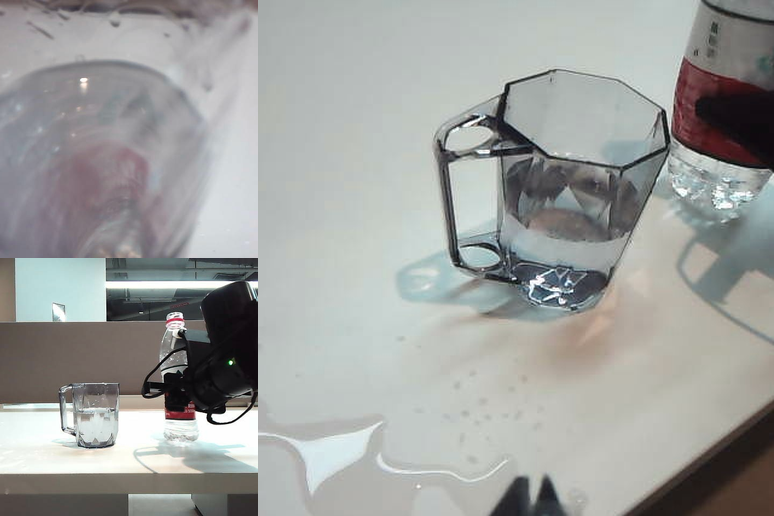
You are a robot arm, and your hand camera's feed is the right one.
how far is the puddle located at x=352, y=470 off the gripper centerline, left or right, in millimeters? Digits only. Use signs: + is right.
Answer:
-88
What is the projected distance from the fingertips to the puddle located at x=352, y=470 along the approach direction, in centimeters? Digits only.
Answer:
9.6
